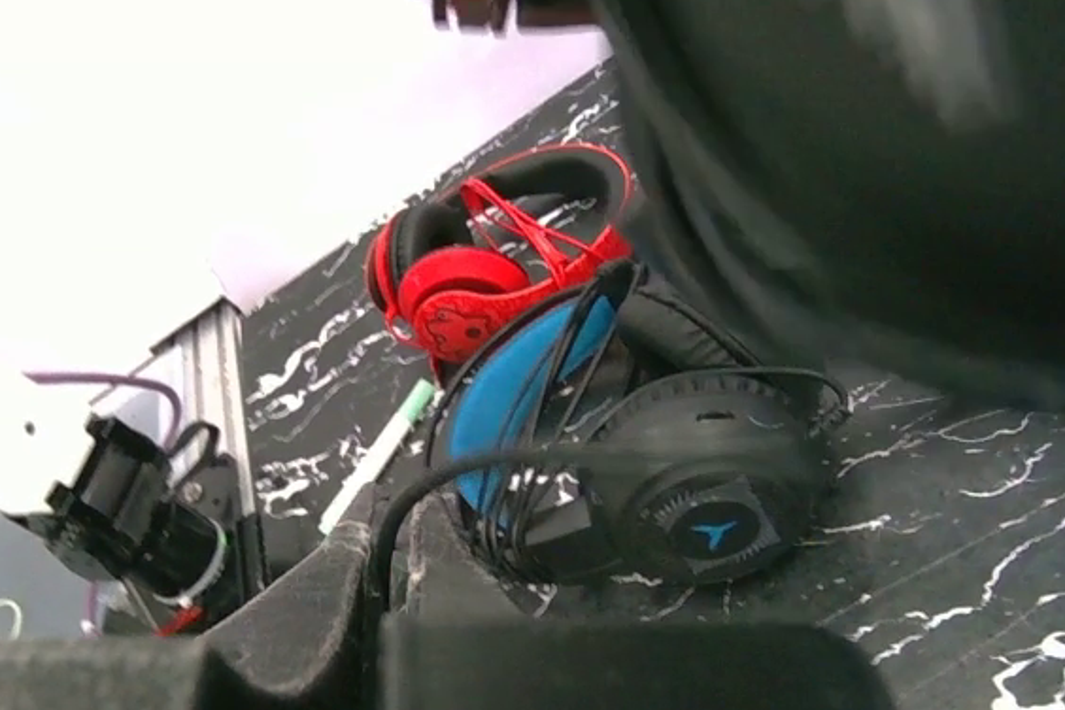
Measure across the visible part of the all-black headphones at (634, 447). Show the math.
True size ≈ 13.8 cm
Edge pixels: (556, 582), (708, 323)
Size in pixels = √((708 - 556)² + (582 - 323)²) = 300 px
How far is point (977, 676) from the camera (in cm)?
31.0
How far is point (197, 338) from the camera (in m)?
0.793
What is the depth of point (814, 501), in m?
0.342
